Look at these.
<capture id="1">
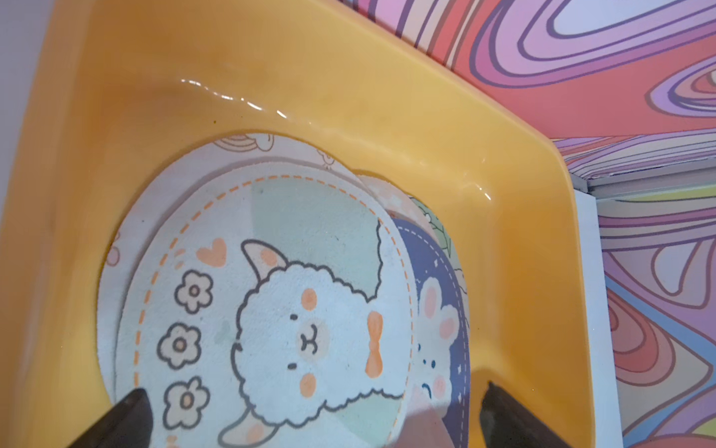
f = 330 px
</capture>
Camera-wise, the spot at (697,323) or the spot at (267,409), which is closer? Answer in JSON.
{"result": "spot at (267,409)"}
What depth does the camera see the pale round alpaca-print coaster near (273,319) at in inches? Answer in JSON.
{"result_in": 6.7}
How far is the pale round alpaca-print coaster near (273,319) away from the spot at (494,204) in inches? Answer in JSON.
{"result_in": 10.1}
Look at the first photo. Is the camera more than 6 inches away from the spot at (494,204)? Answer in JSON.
{"result": true}
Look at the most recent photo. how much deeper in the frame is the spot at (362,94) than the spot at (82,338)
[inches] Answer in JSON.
{"result_in": 3.2}
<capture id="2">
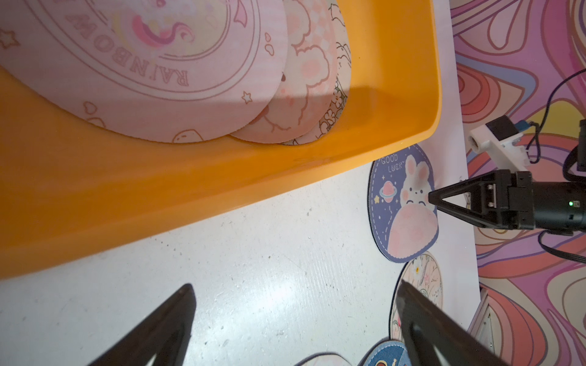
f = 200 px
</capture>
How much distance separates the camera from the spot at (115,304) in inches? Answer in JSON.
{"result_in": 4.7}
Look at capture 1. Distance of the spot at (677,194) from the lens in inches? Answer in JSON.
{"result_in": 22.6}
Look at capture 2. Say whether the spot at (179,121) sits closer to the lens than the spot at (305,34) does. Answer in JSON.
{"result": true}
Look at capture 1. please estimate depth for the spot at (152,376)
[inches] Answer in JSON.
{"result_in": 5.2}
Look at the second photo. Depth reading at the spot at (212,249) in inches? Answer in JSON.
{"result_in": 5.9}
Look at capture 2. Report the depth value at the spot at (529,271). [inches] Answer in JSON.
{"result_in": 18.8}
